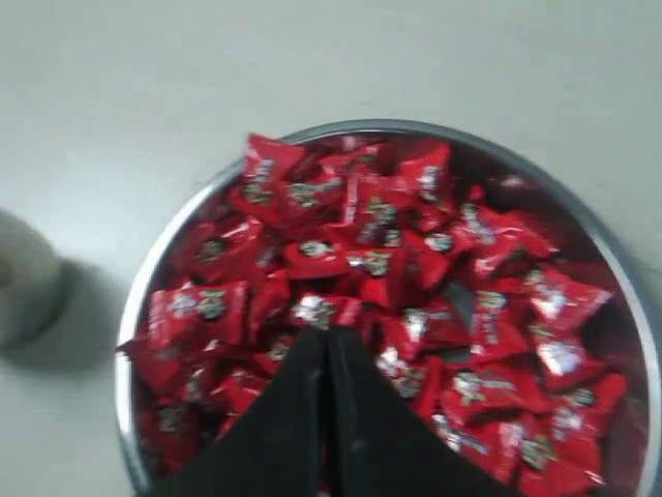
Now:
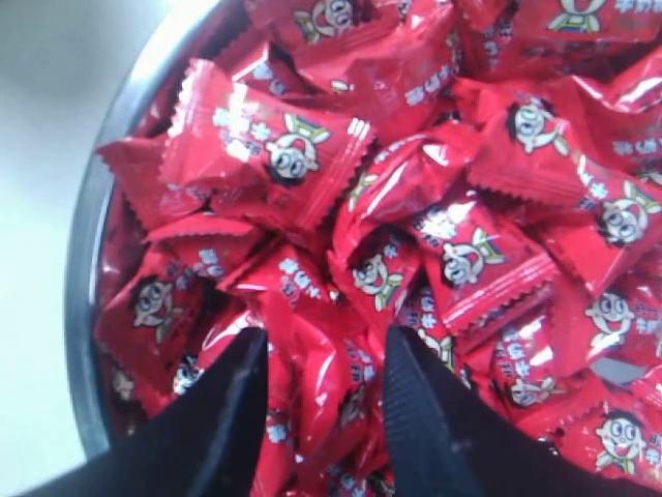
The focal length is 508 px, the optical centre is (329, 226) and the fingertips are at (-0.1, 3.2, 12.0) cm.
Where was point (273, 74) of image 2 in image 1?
[195, 287]
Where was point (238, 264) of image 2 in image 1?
[208, 385]
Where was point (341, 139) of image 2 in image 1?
[232, 291]
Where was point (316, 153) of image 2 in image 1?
[222, 301]
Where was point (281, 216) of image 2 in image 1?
[220, 343]
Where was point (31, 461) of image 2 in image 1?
out of view
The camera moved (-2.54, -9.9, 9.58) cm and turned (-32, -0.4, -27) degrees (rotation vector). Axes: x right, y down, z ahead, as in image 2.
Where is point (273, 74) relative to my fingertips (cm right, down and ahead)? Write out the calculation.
Same point in image 1: (195, 287)
Lens distortion: small
With the camera's turn undone = (195, 287) rotated by (32, 0.4, 27) degrees = (240, -81)
Parallax in y = -81 − 74 = -155 px
Pixels from centre = -81 − 226 = -307 px
Depth = (focal length × move down − pixels from centre × move ahead) ÷ parallax = (508 × (-9.9) − (-307) × 9.58) ÷ (-155) = (-5029.2 − (-2941.06)) ÷ (-155) = -2088.14 ÷ (-155) = 13.5 cm
Right of the camera = (x − centre x) × depth ÷ focal length = (273 − 329) × 13.5 ÷ 508 = -1.5 cm
Down from the camera = (y − centre y) × depth ÷ focal length = (74 − 226) × 13.5 ÷ 508 = -4.0 cm
Offset = (right, down, depth) − fingertips = (-1.5, -4.0, 13.5) − (-0.1, 3.2, 12.0) = (-1.4, -7.2, 1.5) cm
Between the fingers? no
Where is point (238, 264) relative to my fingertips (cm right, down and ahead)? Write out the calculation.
Same point in image 1: (208, 385)
Lens distortion: small
With the camera's turn undone = (208, 385) rotated by (32, 0.4, 27) degrees = (218, 30)
Parallax in y = 30 − 264 = -234 px
Pixels from centre = 30 − 226 = -196 px
Depth = (focal length × move down − pixels from centre × move ahead) ÷ parallax = (508 × (-9.9) − (-196) × 9.58) ÷ (-234) = (-5029.2 − (-1877.68)) ÷ (-234) = -3151.52 ÷ (-234) = 13.5 cm
Right of the camera = (x − centre x) × depth ÷ focal length = (238 − 329) × 13.5 ÷ 508 = -2.4 cm
Down from the camera = (y − centre y) × depth ÷ focal length = (264 − 226) × 13.5 ÷ 508 = 1.0 cm
Offset = (right, down, depth) − fingertips = (-2.4, 1.0, 13.5) − (-0.1, 3.2, 12.0) = (-2.3, -2.2, 1.5) cm
Between the fingers? no
